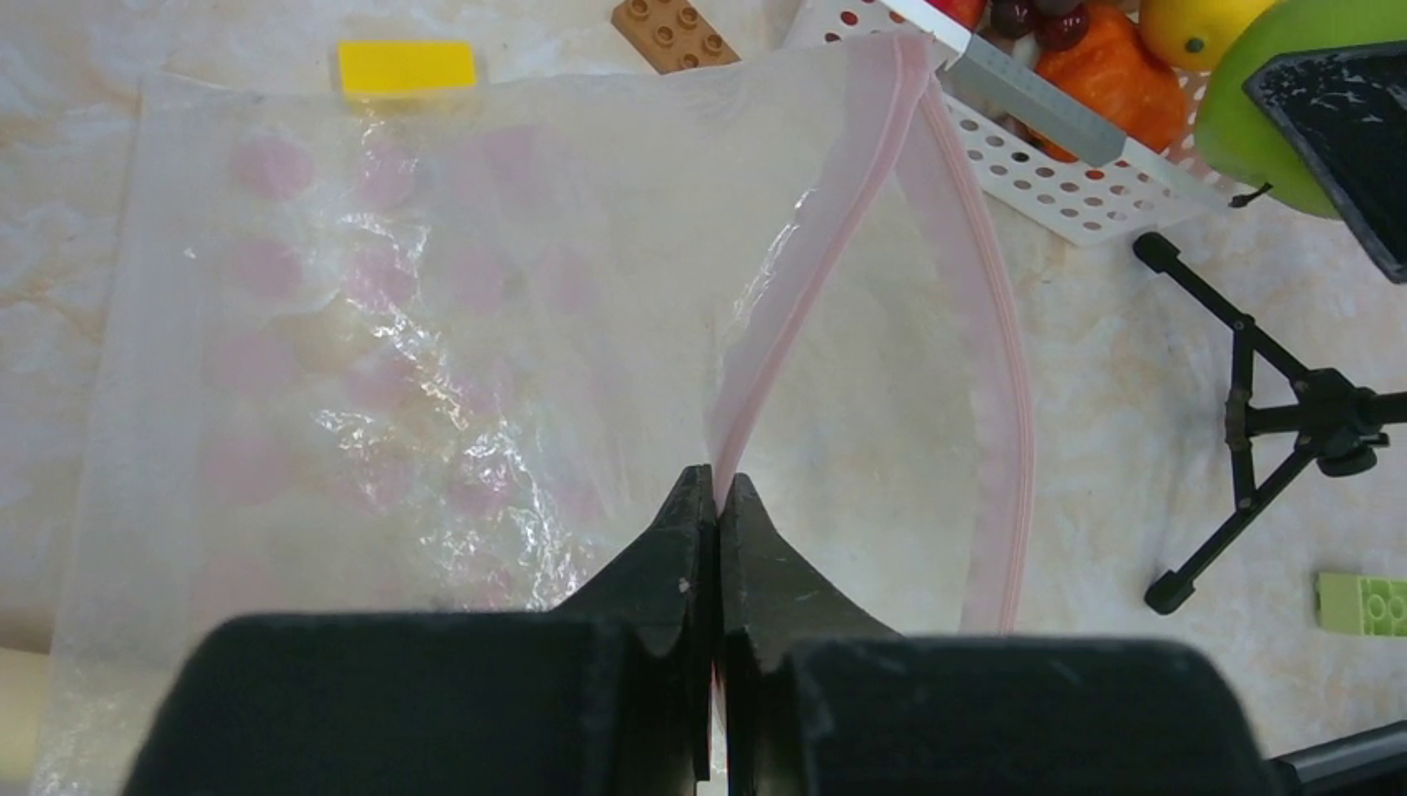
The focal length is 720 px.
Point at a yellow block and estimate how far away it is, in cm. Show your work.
Pixel: (407, 67)
Endpoints: (339, 70), (475, 70)
Span in the image = 475 − 339 = 136 px
Actual span ≈ 5.1 cm
Depth = focal length × actual span ÷ span in the image = 720 × 5.1 ÷ 136 = 27.0 cm
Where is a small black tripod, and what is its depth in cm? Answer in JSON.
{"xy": [1328, 407], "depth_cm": 33.6}
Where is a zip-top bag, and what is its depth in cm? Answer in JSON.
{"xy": [415, 332], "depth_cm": 28.0}
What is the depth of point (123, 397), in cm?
24.9
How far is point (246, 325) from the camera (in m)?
0.263
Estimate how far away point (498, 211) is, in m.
0.297
